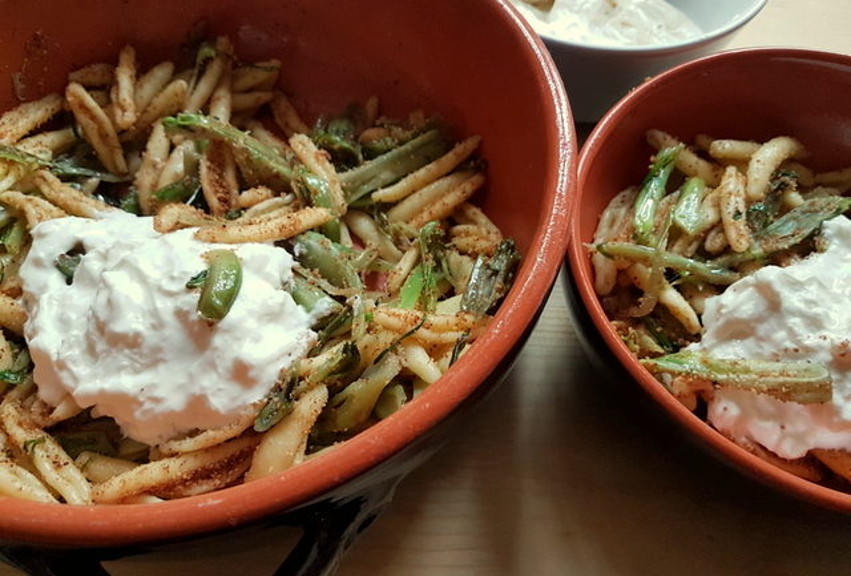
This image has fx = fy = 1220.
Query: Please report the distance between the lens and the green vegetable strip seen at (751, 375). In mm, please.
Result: 370 mm.
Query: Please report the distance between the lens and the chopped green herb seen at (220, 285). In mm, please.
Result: 359 mm.
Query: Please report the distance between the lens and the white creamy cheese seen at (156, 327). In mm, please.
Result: 360 mm.
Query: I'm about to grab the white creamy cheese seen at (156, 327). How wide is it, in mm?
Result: 85 mm.
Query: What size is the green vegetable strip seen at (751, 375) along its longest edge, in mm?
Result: 58 mm.
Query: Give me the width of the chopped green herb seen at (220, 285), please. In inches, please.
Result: 0.4 in.
